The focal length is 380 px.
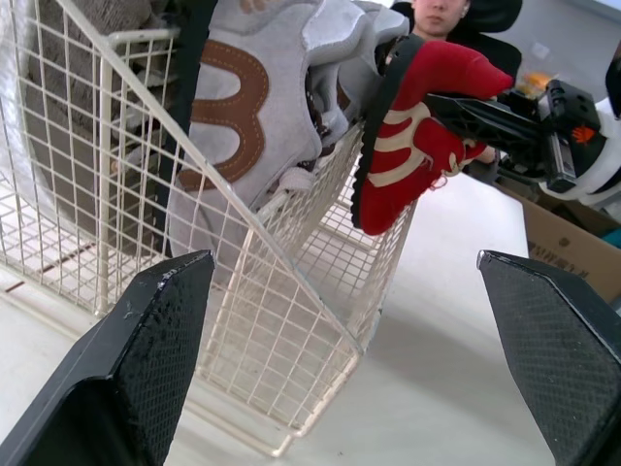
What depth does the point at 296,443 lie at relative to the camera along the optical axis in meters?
0.23

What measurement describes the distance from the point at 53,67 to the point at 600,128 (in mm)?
301

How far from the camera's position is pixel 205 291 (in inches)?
3.74

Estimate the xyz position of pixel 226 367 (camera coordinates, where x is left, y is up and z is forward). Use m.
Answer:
(0.055, -0.090, 0.249)

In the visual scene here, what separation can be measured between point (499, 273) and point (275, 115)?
0.351ft

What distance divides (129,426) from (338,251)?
340mm

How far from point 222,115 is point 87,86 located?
0.176 feet

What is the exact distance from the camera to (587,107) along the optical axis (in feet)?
0.81

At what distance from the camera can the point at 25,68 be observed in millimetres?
153

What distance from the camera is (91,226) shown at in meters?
0.19

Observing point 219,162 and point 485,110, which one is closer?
point 219,162

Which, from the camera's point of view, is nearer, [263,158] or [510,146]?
[263,158]

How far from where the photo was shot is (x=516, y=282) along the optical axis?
0.08m

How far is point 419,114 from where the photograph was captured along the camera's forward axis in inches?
9.60

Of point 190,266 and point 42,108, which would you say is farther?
point 42,108

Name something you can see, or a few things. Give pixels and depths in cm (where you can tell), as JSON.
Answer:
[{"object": "cardboard box", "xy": [572, 263]}, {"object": "red shoe", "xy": [408, 146], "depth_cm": 25.7}, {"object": "seated person", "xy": [446, 13]}]

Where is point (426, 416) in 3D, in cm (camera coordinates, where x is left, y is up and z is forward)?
(-8.4, -13.5, 27.3)

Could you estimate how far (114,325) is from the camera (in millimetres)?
63
